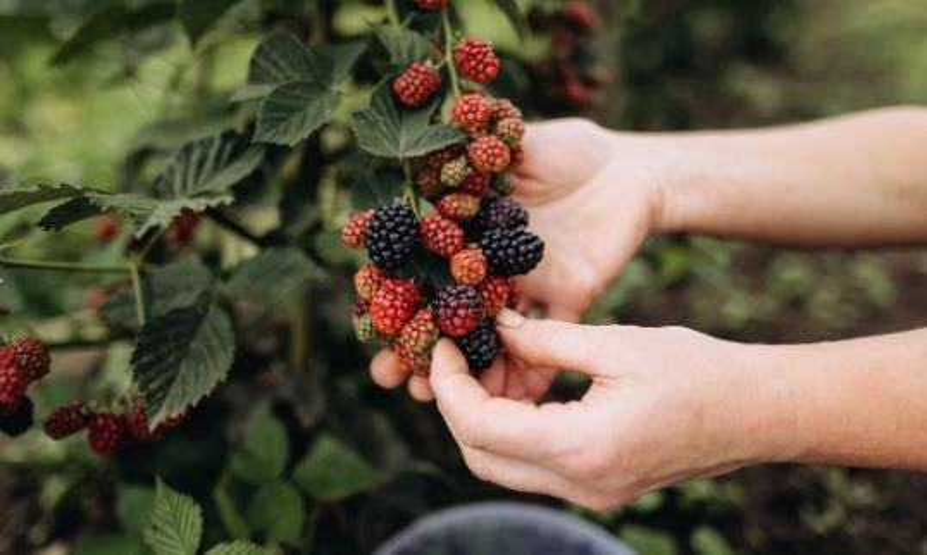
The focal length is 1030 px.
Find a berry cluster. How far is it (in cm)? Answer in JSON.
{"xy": [448, 224], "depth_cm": 39.9}
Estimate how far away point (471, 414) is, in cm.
38.7
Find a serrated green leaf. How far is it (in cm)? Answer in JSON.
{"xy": [181, 359], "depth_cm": 44.2}
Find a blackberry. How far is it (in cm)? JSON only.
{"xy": [391, 236], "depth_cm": 38.5}
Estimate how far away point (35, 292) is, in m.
0.57
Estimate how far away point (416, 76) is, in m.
0.41
